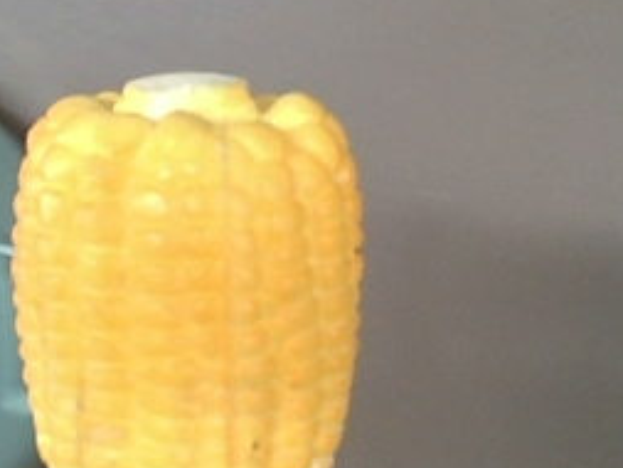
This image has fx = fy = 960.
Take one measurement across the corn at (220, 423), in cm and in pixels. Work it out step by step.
Physical span ~ 4.2 cm
Endpoints: (35, 423), (341, 423)
Span in the image = 341 - 35 = 306 px
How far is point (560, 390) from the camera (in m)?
0.482
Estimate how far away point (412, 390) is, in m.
0.493
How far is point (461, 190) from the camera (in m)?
0.479
